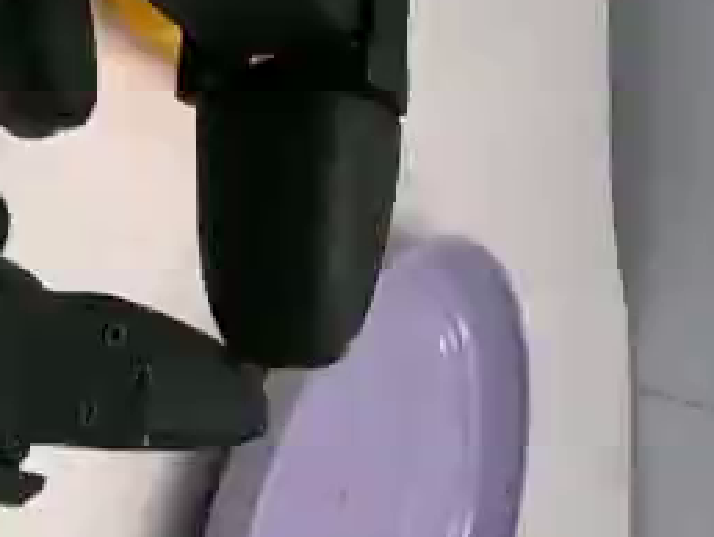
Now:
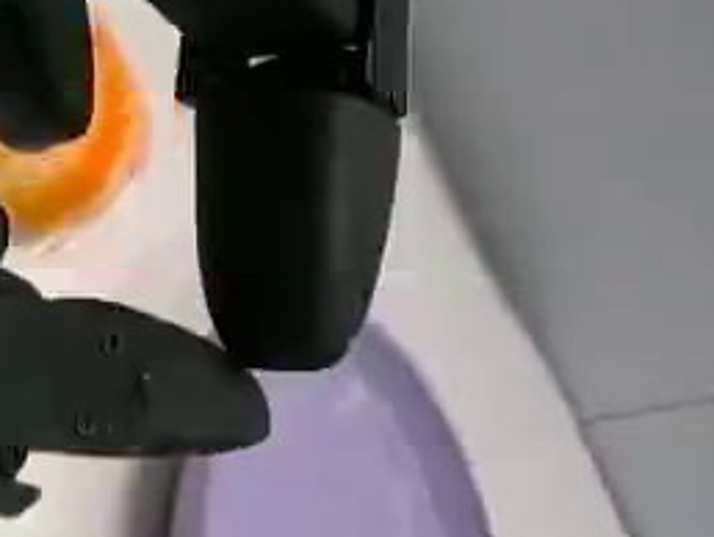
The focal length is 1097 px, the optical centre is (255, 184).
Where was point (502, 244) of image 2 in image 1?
[632, 201]
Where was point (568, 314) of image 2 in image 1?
[666, 290]
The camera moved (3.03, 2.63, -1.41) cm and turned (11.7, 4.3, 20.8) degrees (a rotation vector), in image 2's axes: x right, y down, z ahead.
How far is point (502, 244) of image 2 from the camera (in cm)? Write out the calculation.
Same point in image 1: (632, 201)
Lens distortion: small
Without the rotation = (632, 201) rotated by (-11.7, -4.3, -20.8) degrees = (569, 300)
Parallax in x = 569 − 502 = 67 px
Pixels from centre = 569 − 255 = 314 px
Depth = (focal length × move right − pixels from centre × move ahead) ÷ parallax = (1097 × 3.03 − 314 × (-1.41)) ÷ 67 = (3323.91 − (-442.74)) ÷ 67 = 3766.65 ÷ 67 = 56.2 cm
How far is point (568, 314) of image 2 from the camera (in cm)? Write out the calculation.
Same point in image 1: (666, 290)
Lens distortion: small
Without the rotation = (666, 290) rotated by (-11.7, -4.3, -20.8) degrees = (637, 371)
Parallax in x = 637 − 568 = 69 px
Pixels from centre = 637 − 255 = 382 px
Depth = (focal length × move right − pixels from centre × move ahead) ÷ parallax = (1097 × 3.03 − 382 × (-1.41)) ÷ 69 = (3323.91 − (-538.62)) ÷ 69 = 3862.53 ÷ 69 = 56.0 cm
